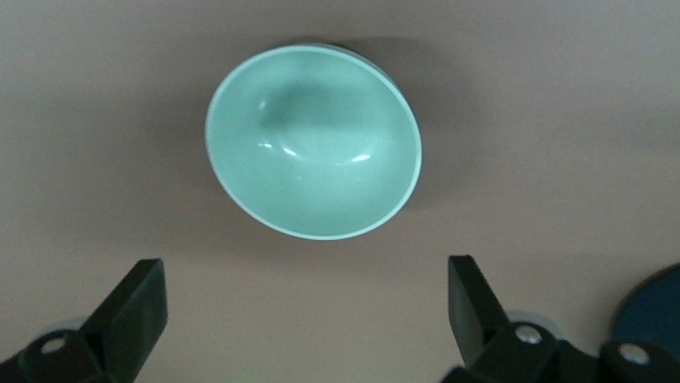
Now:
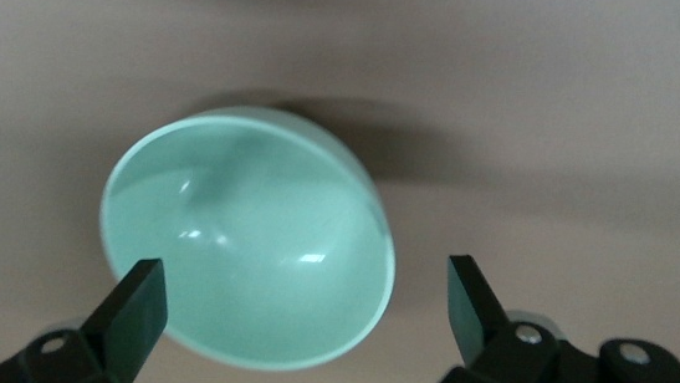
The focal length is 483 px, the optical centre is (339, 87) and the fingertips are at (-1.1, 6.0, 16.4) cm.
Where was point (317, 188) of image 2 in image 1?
[362, 105]
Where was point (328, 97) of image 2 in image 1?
[365, 36]
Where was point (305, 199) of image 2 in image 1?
[352, 114]
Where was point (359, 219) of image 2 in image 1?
[395, 125]
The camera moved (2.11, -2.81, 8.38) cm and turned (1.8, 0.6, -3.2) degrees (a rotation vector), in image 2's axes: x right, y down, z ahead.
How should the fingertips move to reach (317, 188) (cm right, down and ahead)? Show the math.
Same point in image 1: (362, 105)
Lens distortion: small
With the camera's turn undone = (362, 105) rotated by (-1.8, -0.6, 3.2) degrees = (356, 121)
Parallax in y = 121 − 188 = -67 px
Pixels from centre = 121 − 87 = 34 px
Depth = (focal length × move down − pixels from centre × move ahead) ÷ parallax = (483 × (-2.81) − 34 × 8.38) ÷ (-67) = (-1357.23 − 284.92) ÷ (-67) = -1642.15 ÷ (-67) = 24.5 cm
Right of the camera = (x − centre x) × depth ÷ focal length = (317 − 339) × 24.5 ÷ 483 = -1.1 cm
Down from the camera = (y − centre y) × depth ÷ focal length = (188 − 87) × 24.5 ÷ 483 = 5.1 cm
Offset = (right, down, depth) − fingertips = (-1.1, 5.1, 24.5) − (-1.1, 6.0, 16.4) = (0.0, -0.9, 8.1) cm
Would closing now pinch that exact spot? no
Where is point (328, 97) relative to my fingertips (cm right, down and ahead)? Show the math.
Same point in image 1: (365, 36)
Lens distortion: small
With the camera's turn undone = (365, 36) rotated by (-1.8, -0.6, 3.2) degrees = (362, 53)
Parallax in y = 53 − 97 = -44 px
Pixels from centre = 53 − 87 = -34 px
Depth = (focal length × move down − pixels from centre × move ahead) ÷ parallax = (483 × (-2.81) − (-34) × 8.38) ÷ (-44) = (-1357.23 − (-284.92)) ÷ (-44) = -1072.31 ÷ (-44) = 24.4 cm
Right of the camera = (x − centre x) × depth ÷ focal length = (328 − 339) × 24.4 ÷ 483 = -0.6 cm
Down from the camera = (y − centre y) × depth ÷ focal length = (97 − 87) × 24.4 ÷ 483 = 0.5 cm
Offset = (right, down, depth) − fingertips = (-0.6, 0.5, 24.4) − (-1.1, 6.0, 16.4) = (0.5, -5.5, 8.0) cm
Would closing now pinch that exact spot? no
